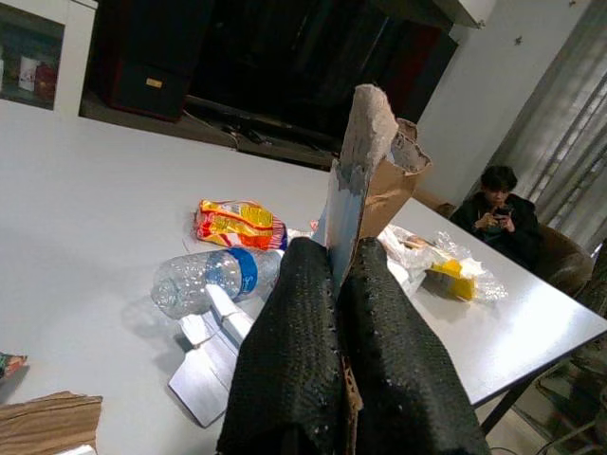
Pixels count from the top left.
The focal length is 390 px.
range to the spot at column 333, row 313 (centimetres): 6.5
the spot at column 264, row 252/the spot at column 108, row 351 closer to camera: spot at column 108, row 351
the spot at column 68, row 339 depth from viewpoint (centimetres): 27.5
the spot at column 21, row 46 range from camera (centimetres): 98.0
camera-nearest of the spot at column 104, row 422 and the spot at column 13, row 68: spot at column 104, row 422
